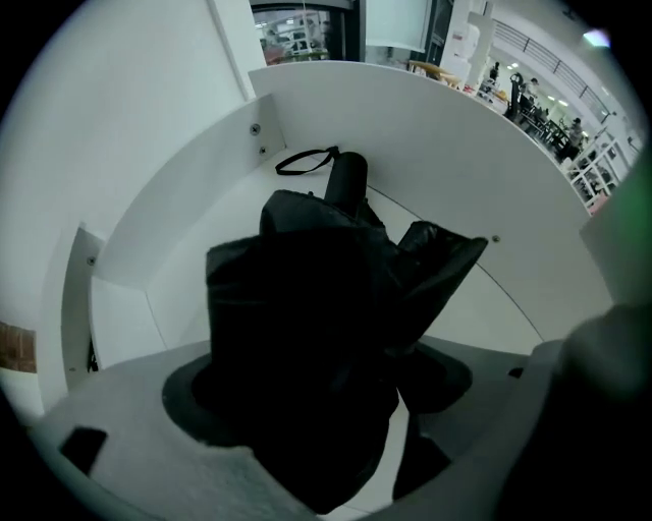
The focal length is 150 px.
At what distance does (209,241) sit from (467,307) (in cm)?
79.5

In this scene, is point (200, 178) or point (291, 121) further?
point (291, 121)

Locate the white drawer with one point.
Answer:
(428, 141)

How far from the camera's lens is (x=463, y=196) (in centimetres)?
29.6

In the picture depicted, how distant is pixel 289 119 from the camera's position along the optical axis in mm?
414

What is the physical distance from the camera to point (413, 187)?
380 millimetres

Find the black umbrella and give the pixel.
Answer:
(307, 306)

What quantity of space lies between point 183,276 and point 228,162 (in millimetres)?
402

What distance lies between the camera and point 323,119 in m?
0.358

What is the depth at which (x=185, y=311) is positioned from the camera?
347mm

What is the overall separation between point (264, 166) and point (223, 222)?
277 millimetres

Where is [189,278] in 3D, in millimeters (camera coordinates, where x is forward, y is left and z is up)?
(381, 417, -57)

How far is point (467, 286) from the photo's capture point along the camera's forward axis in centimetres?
34.7

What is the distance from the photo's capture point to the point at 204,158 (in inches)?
13.58

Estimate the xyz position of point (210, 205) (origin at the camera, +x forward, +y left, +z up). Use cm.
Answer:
(46.5, 41.8, 19.8)

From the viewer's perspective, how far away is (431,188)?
1.131ft

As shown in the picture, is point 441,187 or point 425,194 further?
point 425,194

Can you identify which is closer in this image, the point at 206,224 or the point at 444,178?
the point at 444,178

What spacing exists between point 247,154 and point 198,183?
19.8 cm
